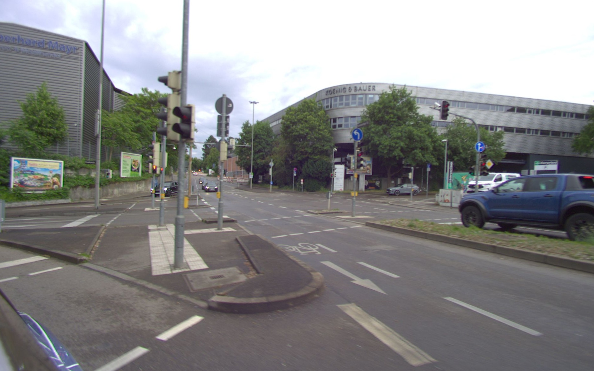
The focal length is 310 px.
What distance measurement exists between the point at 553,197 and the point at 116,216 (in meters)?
19.3

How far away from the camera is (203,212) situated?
1893 centimetres

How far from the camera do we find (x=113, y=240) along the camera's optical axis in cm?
889

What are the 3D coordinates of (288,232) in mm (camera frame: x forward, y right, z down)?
(9791, -110, 1494)

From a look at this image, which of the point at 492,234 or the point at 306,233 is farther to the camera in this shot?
the point at 306,233

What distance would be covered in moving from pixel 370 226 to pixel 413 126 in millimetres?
38385

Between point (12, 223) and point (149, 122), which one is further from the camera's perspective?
point (149, 122)

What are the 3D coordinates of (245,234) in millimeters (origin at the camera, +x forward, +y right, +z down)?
(9504, -1444, 1490)

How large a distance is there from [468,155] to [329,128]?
21.0 metres

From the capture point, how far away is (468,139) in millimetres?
45652

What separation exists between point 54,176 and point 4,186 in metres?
3.48

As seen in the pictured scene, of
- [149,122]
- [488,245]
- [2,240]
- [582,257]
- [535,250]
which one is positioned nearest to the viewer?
[582,257]

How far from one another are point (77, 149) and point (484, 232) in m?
39.6

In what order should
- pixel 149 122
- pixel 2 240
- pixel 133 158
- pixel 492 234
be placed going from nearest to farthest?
1. pixel 492 234
2. pixel 2 240
3. pixel 133 158
4. pixel 149 122

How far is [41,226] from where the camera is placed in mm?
13291

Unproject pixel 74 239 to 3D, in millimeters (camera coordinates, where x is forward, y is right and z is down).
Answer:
(8763, -6177, 1512)

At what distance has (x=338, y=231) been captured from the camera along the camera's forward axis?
10.2m

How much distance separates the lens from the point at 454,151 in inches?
1848

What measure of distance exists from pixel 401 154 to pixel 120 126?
34804mm

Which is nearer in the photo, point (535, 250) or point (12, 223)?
point (535, 250)

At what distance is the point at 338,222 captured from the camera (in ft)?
40.8

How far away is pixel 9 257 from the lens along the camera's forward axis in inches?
271

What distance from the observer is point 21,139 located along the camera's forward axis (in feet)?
88.1
